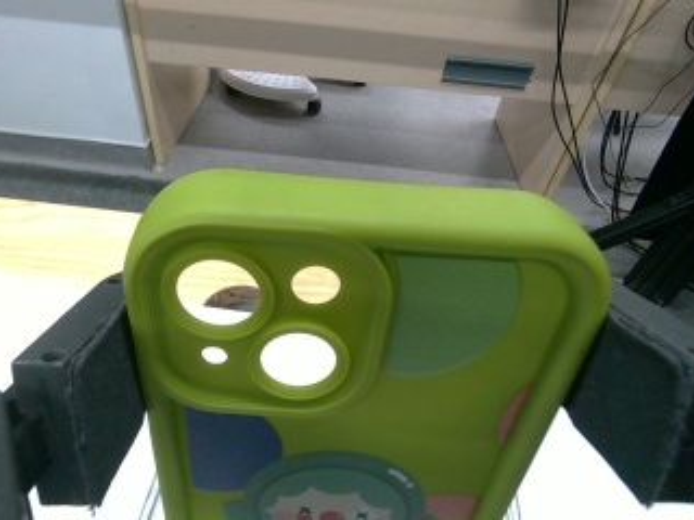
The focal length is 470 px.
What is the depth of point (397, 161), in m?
1.59
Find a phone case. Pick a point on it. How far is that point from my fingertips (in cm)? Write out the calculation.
Where the fingertips would meet: at (344, 286), depth ≈ 11.2 cm
Phone case: at (354, 404), depth ≈ 8.4 cm
Ahead = object depth - fingertip depth = 8.4 - 11.2 = -2.8 cm
Right of the fingertips ≈ 0.0 cm
Down from the fingertips ≈ 1.9 cm
Total distance = √(ahead² + right² + down²) = √((-2.8)² + 0.0² + 1.9²) = 3.4 cm
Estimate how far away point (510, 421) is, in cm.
8.6
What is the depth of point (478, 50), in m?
1.15
